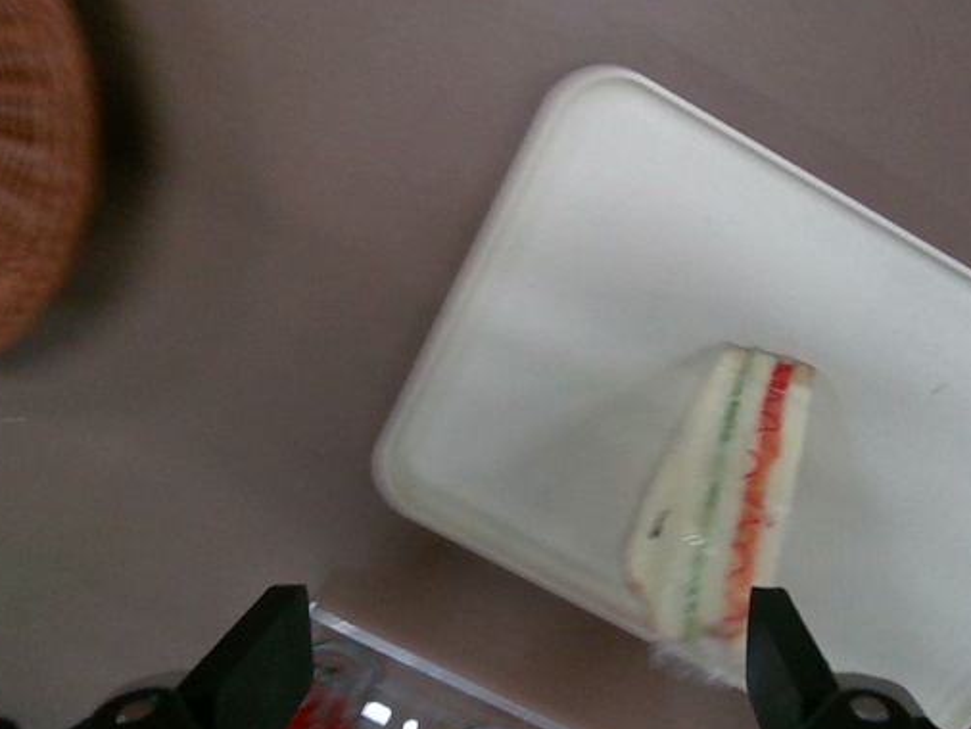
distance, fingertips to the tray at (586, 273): 0.230 m
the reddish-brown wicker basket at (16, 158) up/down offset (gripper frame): up by 0.116 m
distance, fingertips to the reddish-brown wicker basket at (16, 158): 0.374 m
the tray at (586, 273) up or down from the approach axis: up
